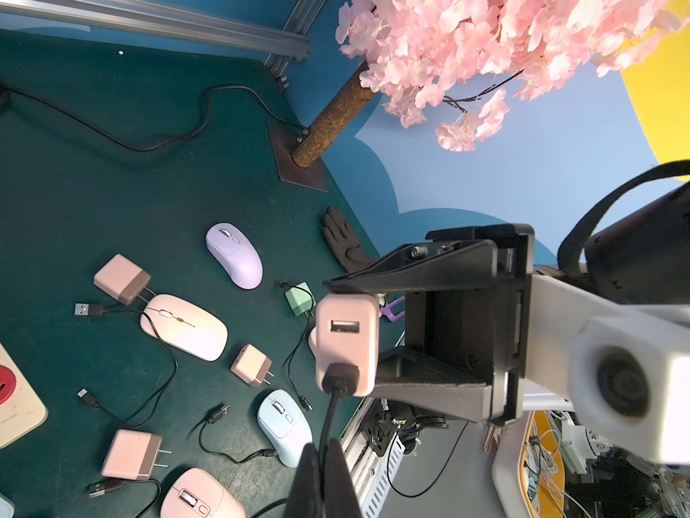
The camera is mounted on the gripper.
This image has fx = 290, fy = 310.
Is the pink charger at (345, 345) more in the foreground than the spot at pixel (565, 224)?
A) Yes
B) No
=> A
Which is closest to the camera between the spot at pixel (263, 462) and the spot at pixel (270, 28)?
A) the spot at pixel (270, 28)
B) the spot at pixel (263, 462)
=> B
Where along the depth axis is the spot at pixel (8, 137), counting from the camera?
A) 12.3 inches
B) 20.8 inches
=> A
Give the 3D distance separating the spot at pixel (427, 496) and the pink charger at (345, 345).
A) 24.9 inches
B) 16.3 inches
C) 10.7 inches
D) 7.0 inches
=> A
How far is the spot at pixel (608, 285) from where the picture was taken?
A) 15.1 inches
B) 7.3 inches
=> B
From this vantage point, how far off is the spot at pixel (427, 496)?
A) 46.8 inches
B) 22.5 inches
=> B
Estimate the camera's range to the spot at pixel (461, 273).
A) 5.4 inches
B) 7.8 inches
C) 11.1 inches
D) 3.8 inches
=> A
